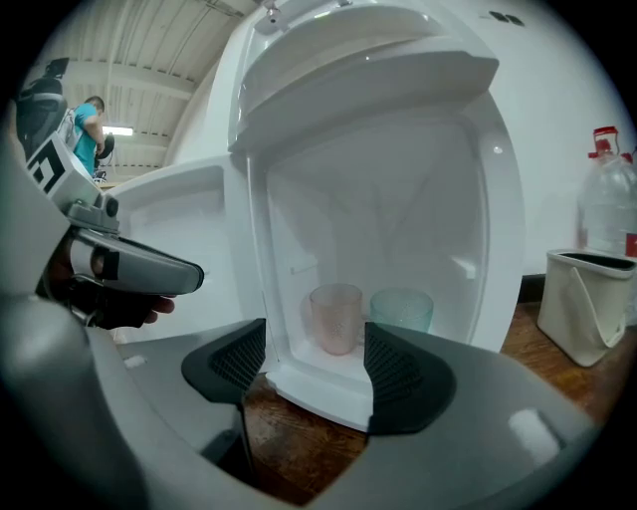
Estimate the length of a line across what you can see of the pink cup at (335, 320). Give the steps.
Physical size ≈ 11.4 cm
Edges: (335, 284), (335, 354)
Size in pixels = 354 - 284 = 70 px
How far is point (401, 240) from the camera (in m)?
0.26
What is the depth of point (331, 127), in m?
0.13
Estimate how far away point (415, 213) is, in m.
0.24
